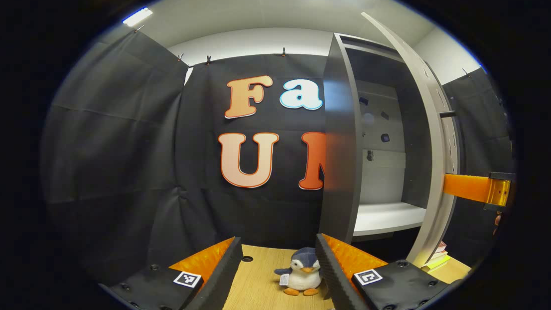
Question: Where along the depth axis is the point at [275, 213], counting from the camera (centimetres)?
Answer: 72.3 cm

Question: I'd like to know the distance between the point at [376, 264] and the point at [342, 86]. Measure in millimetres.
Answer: 446 mm

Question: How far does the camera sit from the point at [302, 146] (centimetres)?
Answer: 74.2 cm

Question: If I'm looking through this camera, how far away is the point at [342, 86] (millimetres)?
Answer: 376 mm

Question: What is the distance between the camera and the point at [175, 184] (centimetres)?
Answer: 77.8 cm

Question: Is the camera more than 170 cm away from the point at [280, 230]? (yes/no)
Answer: No

